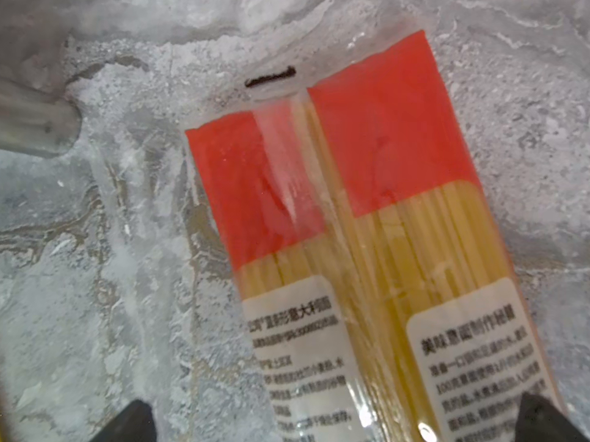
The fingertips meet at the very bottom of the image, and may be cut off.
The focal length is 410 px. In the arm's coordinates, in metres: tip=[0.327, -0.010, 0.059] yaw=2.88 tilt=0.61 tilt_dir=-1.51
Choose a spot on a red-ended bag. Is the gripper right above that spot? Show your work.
Red-ended bag: at (381, 209)
Where the gripper would land: (355, 389)
Gap right in the image ≈ 0.008 m
Gap up in the image ≈ 0.049 m
Image right, in the arm's axes = (cos(yaw), sin(yaw)) = (cos(2.88), sin(2.88)) = (-0.966, 0.259)
Image up, in the arm's axes = (-sin(yaw), cos(yaw)) = (-0.259, -0.966)
Move = gap right × image right + gap up × image up = 0.008 × (-0.966, 0.259) + 0.049 × (-0.259, -0.966) = (-0.020, -0.045) m
New position = tip + move = (0.327, -0.010) + (-0.020, -0.045) = (0.307, -0.055) m
Distance to move = √((-0.020)² + (-0.045)²) = 0.049 m
Lined up (within 0.02 m)? 0.049 ≥ 0.02, so no
